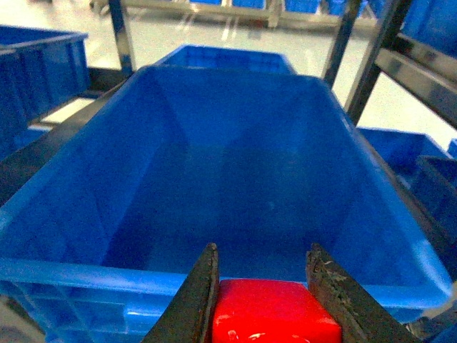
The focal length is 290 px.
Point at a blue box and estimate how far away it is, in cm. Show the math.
Position in the image: (188, 55)
Edge pixels: (168, 54), (289, 63)
Apparent size = sqrt((289 - 168)^2 + (63 - 54)^2) = 121 px
Actual size ≈ 34.4 cm
Depth = focal length * actual size / apparent size = 290 * 34.4 / 121 = 82.4 cm
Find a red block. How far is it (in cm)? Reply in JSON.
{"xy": [259, 311], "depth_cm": 7.3}
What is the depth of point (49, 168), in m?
0.257
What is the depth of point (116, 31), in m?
0.866
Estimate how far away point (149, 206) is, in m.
0.461
